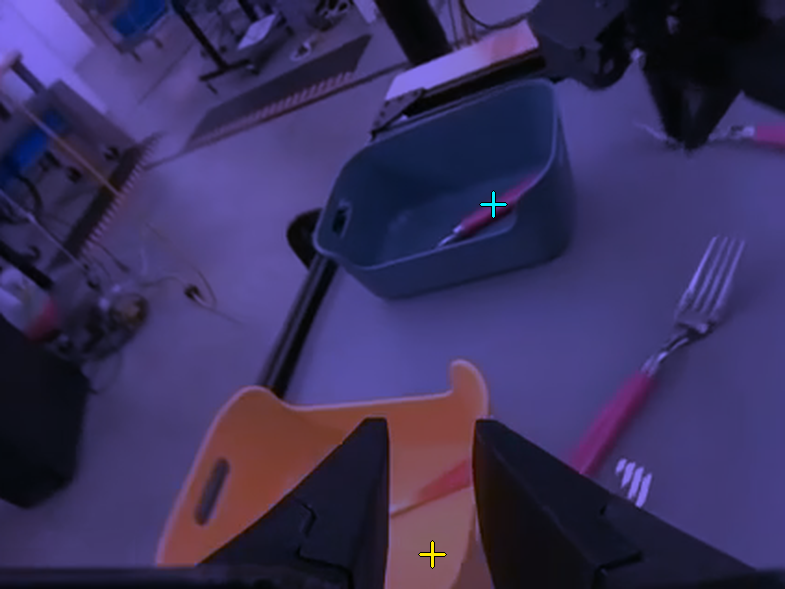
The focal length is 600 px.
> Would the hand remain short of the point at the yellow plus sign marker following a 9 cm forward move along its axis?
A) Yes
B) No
A
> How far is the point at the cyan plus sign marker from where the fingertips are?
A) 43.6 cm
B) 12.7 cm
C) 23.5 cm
A
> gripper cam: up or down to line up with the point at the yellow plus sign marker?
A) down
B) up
A
